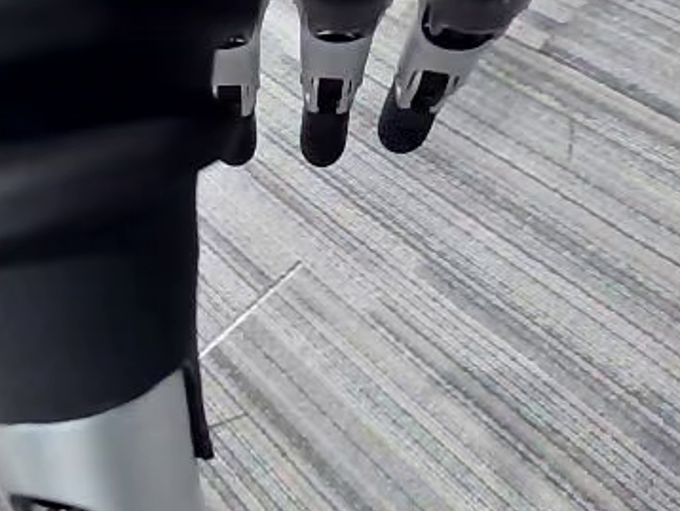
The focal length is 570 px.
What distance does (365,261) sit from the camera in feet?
1.765

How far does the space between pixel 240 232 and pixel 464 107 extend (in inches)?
9.96

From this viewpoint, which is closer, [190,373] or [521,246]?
[190,373]

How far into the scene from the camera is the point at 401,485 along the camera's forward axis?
44.4 cm

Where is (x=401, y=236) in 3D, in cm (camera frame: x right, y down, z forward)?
(5.4, -1.7, 55.0)

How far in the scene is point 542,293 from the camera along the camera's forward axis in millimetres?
515

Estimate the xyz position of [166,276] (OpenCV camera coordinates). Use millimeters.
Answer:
(-18, 2, 56)

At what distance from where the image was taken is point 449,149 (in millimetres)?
592

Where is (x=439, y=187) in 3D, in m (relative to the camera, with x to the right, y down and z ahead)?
(0.090, -0.063, 0.572)

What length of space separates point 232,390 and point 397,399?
0.138m

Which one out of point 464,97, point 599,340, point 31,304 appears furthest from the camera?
point 464,97

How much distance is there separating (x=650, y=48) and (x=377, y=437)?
0.461 m

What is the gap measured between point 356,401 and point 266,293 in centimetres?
12.9

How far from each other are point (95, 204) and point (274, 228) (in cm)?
51.6

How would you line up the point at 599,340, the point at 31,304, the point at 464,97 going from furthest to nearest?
the point at 464,97
the point at 599,340
the point at 31,304

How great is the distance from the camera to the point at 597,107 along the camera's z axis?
603 millimetres

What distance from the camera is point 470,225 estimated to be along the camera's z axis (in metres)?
0.551

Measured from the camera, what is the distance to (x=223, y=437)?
46.3 centimetres

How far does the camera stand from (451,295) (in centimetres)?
51.8

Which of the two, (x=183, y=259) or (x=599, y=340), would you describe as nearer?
(x=183, y=259)

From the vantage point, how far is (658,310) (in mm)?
504

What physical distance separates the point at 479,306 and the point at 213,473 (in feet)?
0.860

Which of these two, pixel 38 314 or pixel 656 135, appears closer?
pixel 38 314
